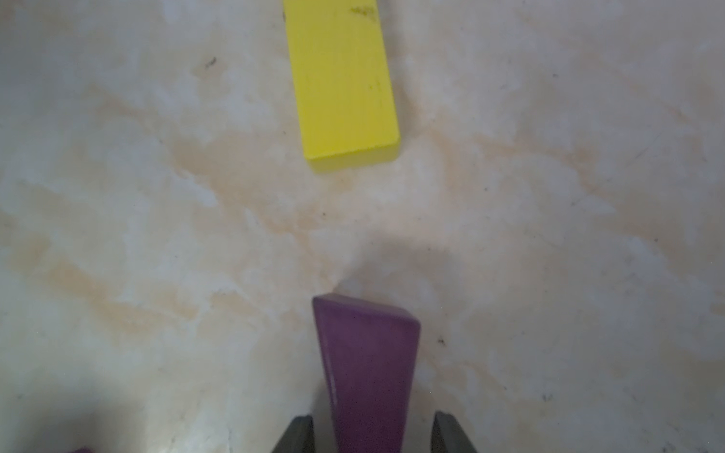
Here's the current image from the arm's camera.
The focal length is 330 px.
Please report the distance between the lens and the purple wedge @ (368, 370). Report lengths in centimetres. Tell me briefly. -> Its depth is about 7.1cm.
So how far away from us is pixel (188, 447) in this picture? Report lengths in centimetres. Tell me briefly. -> Roughly 10.1cm.
I'd like the distance from the camera to pixel (406, 45). Report lengths in centimetres. Tell me briefly. -> Maybe 11.6cm.
Compute the depth of pixel (427, 393) in camera coordinates. Report lengths in centimetres. Tell me briefly. -> I'd estimate 10.0cm.
How far away does pixel (594, 171) sit from the point where this was shot? Report lengths in centimetres. Tell me briefly. -> Close to 10.8cm.
